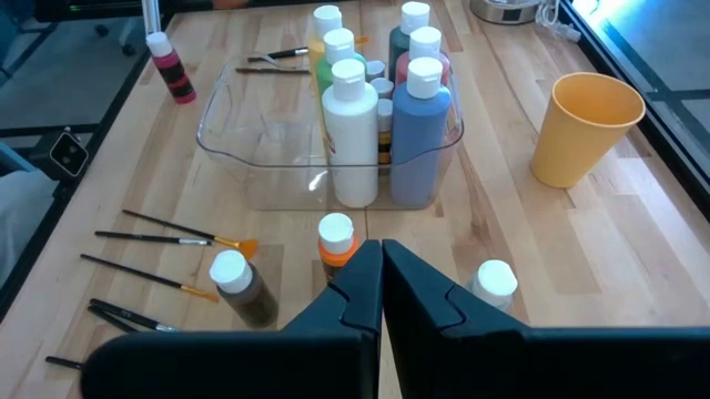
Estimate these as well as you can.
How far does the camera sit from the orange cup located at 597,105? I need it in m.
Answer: around 0.374 m
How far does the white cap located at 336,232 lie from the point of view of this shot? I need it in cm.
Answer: around 27.5 cm
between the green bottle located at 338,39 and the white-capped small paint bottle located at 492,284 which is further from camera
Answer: the green bottle
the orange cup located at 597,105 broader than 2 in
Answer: yes
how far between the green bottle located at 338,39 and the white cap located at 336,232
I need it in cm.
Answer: around 17.0 cm
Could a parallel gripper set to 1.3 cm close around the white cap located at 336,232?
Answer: no
